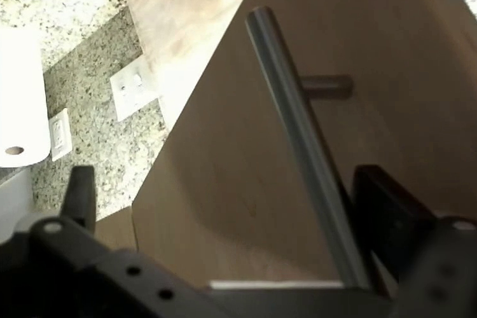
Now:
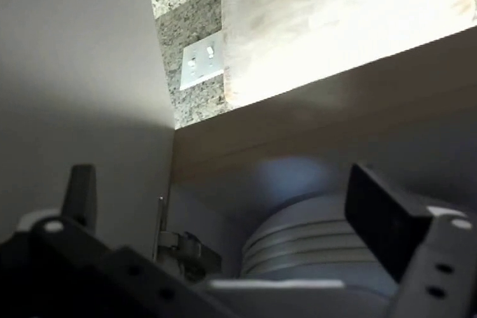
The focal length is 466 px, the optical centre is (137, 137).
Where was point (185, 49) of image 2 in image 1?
[111, 78]
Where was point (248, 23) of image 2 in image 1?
[169, 49]
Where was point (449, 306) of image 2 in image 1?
on the gripper
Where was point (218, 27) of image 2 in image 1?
[138, 52]
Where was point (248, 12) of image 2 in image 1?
[166, 38]
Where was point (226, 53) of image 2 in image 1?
[156, 82]
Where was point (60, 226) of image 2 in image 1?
on the gripper
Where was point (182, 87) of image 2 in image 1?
[120, 118]
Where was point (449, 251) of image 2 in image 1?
on the gripper
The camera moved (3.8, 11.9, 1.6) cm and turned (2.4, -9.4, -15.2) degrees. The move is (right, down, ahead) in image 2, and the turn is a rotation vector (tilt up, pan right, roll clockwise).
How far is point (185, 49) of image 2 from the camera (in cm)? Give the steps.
In image 1: (111, 78)
Lens distortion: small
Corrected for the turn = (111, 78) rotated by (-2.4, 9.4, 15.2) degrees = (201, 103)
Shift in y = 103 − 49 = 54 px
Pixels from centre = 103 − 137 = -34 px
Depth = (focal length × move down − pixels from centre × move ahead) ÷ shift = (466 × 11.9 − (-34) × 1.6) ÷ 54 = (5545.4 − (-54.4)) ÷ 54 = 5599.8 ÷ 54 = 103.7 cm
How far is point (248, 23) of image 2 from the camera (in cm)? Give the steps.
In image 1: (169, 49)
Lens distortion: small
Corrected for the turn = (169, 49) rotated by (-2.4, 9.4, 15.2) degrees = (266, 89)
Shift in y = 89 − 23 = 66 px
Pixels from centre = 89 − 137 = -48 px
Depth = (focal length × move down − pixels from centre × move ahead) ÷ shift = (466 × 11.9 − (-48) × 1.6) ÷ 66 = (5545.4 − (-76.8)) ÷ 66 = 5622.2 ÷ 66 = 85.2 cm
